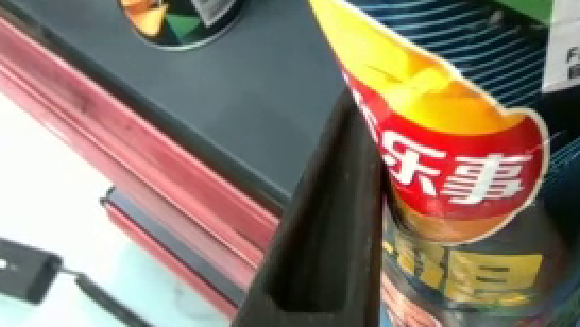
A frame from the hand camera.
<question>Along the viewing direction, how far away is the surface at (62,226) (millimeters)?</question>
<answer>1440 mm.</answer>
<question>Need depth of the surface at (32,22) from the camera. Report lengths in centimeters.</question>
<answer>42.0 cm.</answer>
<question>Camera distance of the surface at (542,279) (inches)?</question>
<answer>4.2 in.</answer>
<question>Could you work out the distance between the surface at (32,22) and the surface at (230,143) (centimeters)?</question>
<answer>15.6 cm.</answer>
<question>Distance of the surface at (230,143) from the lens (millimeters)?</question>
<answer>341 mm.</answer>
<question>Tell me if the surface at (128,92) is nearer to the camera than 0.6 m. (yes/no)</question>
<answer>Yes.</answer>
